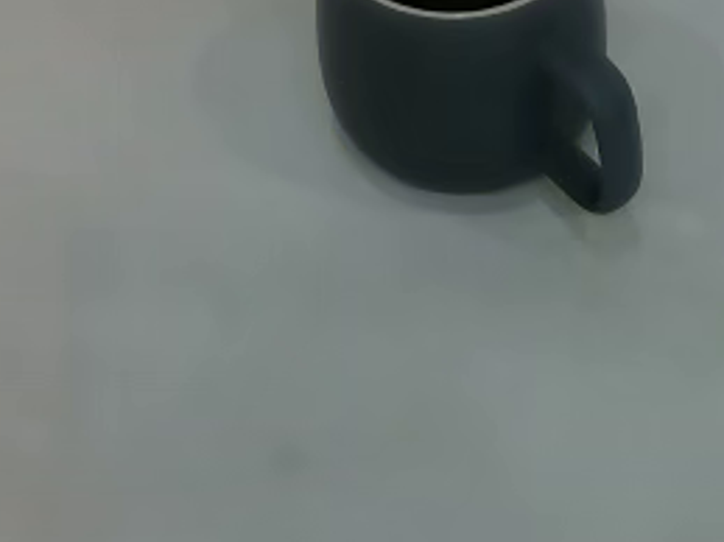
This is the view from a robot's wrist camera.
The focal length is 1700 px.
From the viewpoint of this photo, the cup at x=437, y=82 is 518 millimetres away.
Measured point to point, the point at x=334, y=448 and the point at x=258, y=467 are 24 millimetres apart.
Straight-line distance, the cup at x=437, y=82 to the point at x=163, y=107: 124 millimetres.
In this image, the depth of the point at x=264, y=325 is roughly 552 millimetres.
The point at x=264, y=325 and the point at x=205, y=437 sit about 44 millimetres from each other.
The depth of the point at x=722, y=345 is 540 millimetres.
